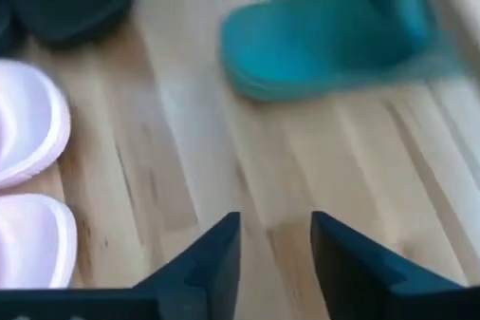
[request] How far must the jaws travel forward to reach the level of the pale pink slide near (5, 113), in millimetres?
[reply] 123 millimetres
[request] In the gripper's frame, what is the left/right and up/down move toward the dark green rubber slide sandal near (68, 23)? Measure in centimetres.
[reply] Left 15.3 centimetres and up 8.1 centimetres
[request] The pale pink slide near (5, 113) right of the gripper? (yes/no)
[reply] No
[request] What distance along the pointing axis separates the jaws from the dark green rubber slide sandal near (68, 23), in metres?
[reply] 0.170 metres
